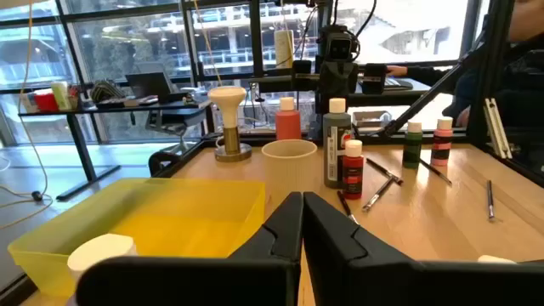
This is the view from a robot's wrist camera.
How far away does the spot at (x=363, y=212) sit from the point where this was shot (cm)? ~43.4 cm
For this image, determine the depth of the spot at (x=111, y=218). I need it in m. ~0.430 m
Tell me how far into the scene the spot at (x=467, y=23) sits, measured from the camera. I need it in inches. ~120.9 in
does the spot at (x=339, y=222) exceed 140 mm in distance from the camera no
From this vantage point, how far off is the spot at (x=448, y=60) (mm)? ~3245 mm
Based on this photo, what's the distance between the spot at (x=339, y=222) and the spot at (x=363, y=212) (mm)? ~384 mm
